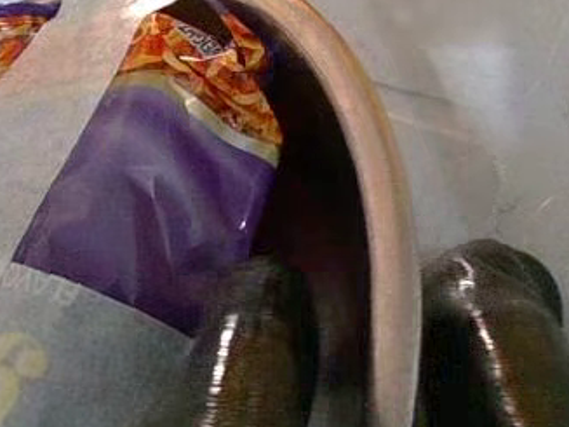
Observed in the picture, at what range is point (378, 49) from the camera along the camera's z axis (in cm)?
14.8

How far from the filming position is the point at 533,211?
0.11m

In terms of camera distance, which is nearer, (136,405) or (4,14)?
(136,405)

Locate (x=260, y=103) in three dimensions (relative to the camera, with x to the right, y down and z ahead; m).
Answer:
(-0.004, -0.018, 0.115)

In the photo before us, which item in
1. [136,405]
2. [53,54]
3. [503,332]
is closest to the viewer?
[503,332]

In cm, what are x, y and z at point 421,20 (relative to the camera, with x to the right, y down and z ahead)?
(2.8, -3.9, 14.4)

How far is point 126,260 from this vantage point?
0.10 m

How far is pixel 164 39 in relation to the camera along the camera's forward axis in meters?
0.12

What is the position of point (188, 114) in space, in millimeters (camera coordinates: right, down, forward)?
(-15, -15, 111)

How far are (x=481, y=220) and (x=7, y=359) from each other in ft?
0.25

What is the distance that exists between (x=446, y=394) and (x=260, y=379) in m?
0.02

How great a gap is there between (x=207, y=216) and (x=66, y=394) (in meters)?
0.03

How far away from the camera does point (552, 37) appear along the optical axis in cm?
12.6

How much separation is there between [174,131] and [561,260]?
0.06m

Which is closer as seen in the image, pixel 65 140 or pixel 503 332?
pixel 503 332

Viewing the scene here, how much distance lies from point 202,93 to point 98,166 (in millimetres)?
20

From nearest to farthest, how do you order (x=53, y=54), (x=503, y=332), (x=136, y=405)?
(x=503, y=332)
(x=136, y=405)
(x=53, y=54)

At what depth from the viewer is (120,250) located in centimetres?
10.2

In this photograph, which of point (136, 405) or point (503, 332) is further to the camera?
point (136, 405)

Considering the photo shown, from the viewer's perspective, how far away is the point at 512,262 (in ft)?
0.27

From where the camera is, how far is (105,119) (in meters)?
0.11

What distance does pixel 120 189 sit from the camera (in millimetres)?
105

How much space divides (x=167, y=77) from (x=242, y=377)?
0.06 meters
